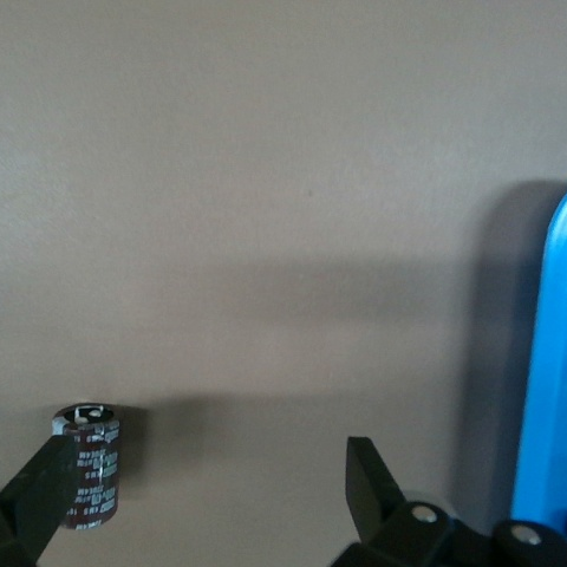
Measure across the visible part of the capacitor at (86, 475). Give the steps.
Physical span ≈ 5.3 cm
Edges: (86, 403), (86, 528)
Span in pixels = 528 − 403 = 125 px
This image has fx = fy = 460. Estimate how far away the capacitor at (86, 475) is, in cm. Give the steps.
Distance = focal length × physical span ÷ span in pixels = 460 × 5.3 ÷ 125 = 19.5 cm
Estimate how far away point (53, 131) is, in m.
0.204
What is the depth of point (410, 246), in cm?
22.6
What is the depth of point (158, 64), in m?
0.205
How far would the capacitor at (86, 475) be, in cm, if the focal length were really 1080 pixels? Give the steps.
Distance = focal length × physical span ÷ span in pixels = 1080 × 5.3 ÷ 125 = 45.8 cm
